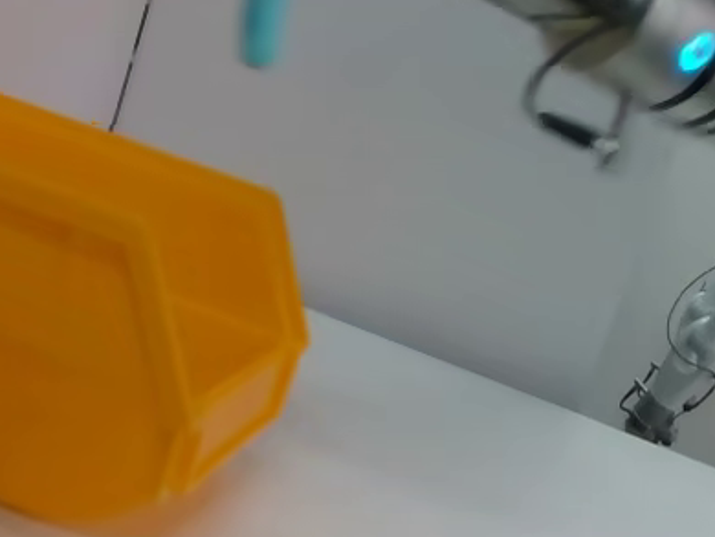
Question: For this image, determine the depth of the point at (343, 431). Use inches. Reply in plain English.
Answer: Approximately 23.6 inches.

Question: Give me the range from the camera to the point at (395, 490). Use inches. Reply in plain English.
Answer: About 21.4 inches.

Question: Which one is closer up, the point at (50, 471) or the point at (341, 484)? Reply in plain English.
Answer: Pretty sure it's the point at (50, 471).

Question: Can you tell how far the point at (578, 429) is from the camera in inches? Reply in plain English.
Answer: It's about 28.7 inches away.

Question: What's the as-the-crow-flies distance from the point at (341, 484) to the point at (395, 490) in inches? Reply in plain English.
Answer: Roughly 1.1 inches in a straight line.

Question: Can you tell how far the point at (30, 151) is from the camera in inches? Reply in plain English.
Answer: 20.6 inches.

